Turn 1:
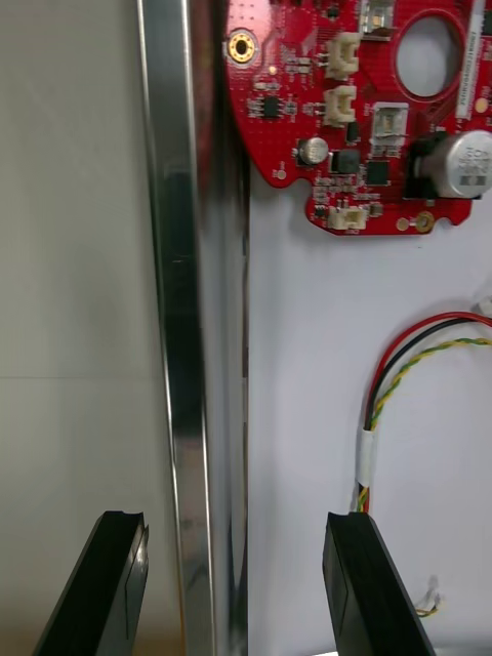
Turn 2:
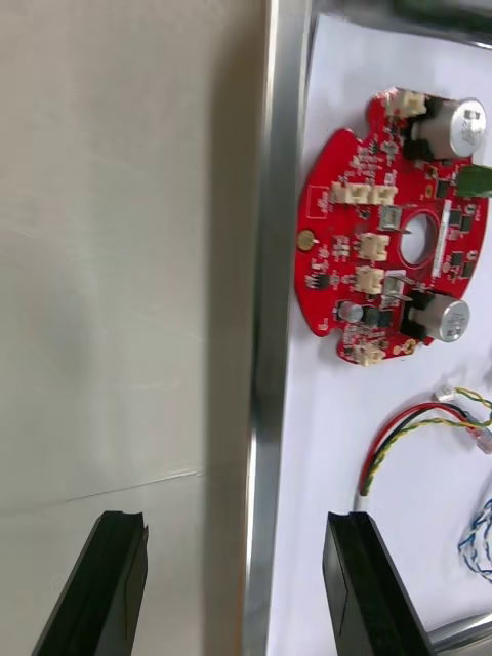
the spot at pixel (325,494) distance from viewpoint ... 183 mm
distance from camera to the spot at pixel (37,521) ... 137 mm
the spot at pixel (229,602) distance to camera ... 186 mm
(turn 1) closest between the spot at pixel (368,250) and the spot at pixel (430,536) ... the spot at pixel (368,250)
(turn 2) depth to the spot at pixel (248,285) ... 141 mm
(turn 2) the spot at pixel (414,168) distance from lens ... 140 mm
